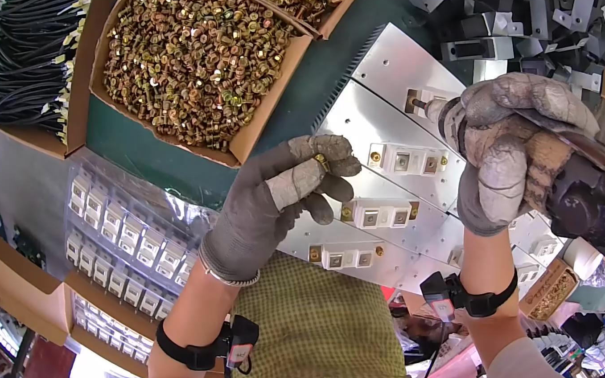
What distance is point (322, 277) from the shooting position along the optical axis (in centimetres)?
52.3

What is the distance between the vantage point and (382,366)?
0.37 metres

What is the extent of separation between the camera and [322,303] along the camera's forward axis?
1.510 feet

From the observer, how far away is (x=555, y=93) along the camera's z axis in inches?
2.96

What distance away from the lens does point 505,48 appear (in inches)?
7.83

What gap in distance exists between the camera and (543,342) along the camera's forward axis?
50.4cm

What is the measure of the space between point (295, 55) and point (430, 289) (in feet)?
0.91

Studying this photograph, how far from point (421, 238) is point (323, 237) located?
126 millimetres

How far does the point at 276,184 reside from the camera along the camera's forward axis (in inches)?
7.33

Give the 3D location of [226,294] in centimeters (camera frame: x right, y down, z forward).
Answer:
(-7.0, 9.3, 22.6)

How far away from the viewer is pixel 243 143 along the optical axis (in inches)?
10.18

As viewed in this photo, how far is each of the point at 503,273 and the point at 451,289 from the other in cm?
6.9

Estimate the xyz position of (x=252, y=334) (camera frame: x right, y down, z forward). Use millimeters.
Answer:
(-62, 160, 271)

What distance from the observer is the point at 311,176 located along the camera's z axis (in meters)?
0.19

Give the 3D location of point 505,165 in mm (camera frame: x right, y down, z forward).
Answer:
(84, -10, 92)
